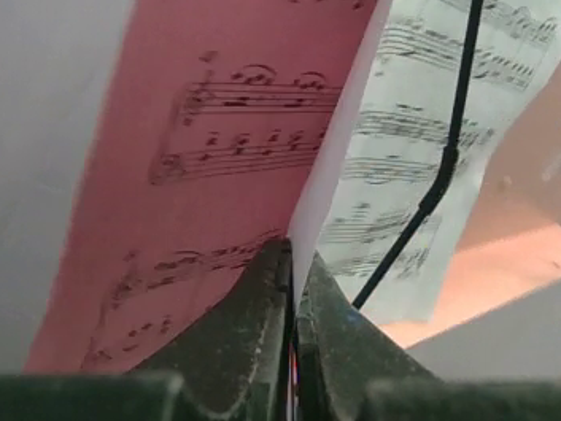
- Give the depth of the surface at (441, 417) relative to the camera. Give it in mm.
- About 33 millimeters
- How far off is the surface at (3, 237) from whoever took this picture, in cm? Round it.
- About 59 centimeters
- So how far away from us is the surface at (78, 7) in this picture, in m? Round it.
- About 0.50 meters
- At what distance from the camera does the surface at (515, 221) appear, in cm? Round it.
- About 39 centimeters
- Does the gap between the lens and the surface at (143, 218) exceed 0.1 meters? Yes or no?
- Yes
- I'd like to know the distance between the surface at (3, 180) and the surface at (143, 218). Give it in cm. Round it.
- About 45 centimeters
